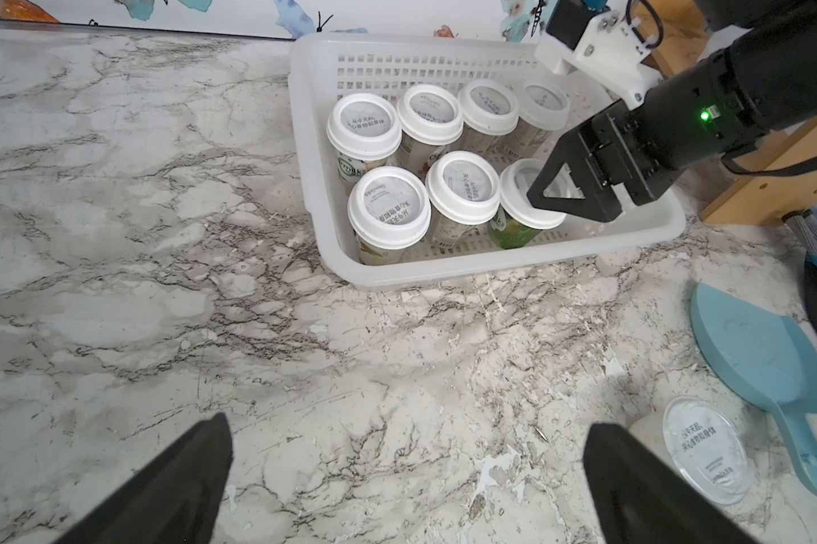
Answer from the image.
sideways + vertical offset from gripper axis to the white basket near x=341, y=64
66 millimeters left, 49 millimeters up.
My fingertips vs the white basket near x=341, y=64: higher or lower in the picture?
Lower.
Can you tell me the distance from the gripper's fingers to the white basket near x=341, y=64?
Approx. 373 millimeters.
